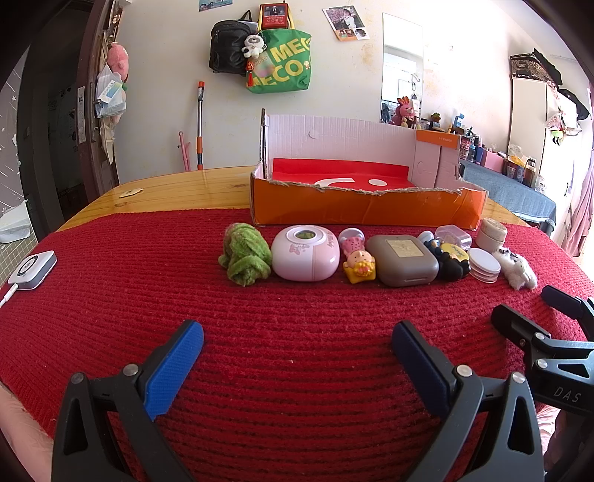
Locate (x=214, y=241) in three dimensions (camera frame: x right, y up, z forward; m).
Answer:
(-0.072, 0.014, 0.188)

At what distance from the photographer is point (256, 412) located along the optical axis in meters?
0.078

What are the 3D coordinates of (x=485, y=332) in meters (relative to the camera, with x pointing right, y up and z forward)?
(0.120, -0.048, 0.103)

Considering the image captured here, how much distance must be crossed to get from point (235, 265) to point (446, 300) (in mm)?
140

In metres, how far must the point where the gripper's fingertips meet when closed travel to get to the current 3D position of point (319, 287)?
0.024

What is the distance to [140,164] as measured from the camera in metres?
1.145

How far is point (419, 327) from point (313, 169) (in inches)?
12.81

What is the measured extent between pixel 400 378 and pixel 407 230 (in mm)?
166

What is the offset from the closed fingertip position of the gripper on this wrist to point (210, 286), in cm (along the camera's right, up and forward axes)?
(-5.7, 1.6, 1.1)

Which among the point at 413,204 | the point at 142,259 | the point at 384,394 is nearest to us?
the point at 384,394

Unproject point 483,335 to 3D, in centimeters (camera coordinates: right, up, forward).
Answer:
(11.7, -4.9, 10.1)

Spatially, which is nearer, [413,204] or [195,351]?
[195,351]

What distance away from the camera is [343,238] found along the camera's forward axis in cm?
17.3

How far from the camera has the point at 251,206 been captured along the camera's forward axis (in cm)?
20.5

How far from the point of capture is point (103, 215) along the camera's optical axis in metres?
0.272

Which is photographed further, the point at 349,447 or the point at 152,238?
the point at 152,238

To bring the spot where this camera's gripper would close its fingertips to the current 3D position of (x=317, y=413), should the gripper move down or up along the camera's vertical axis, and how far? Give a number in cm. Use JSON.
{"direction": "down", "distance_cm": 2.9}

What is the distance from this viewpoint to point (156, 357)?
6.9cm

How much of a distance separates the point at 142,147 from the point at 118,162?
23.7cm

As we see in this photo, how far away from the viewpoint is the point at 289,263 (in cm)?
13.6

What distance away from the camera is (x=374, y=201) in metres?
0.189

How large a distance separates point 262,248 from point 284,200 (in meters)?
0.070

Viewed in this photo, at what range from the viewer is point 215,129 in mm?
1109

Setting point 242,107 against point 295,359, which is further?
point 242,107

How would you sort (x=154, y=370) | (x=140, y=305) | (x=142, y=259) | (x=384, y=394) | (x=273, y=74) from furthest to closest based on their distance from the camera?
(x=273, y=74), (x=142, y=259), (x=140, y=305), (x=384, y=394), (x=154, y=370)

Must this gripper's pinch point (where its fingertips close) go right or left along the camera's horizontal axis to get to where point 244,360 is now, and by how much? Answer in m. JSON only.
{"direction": "left", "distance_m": 0.025}

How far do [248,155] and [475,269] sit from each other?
1.310 metres
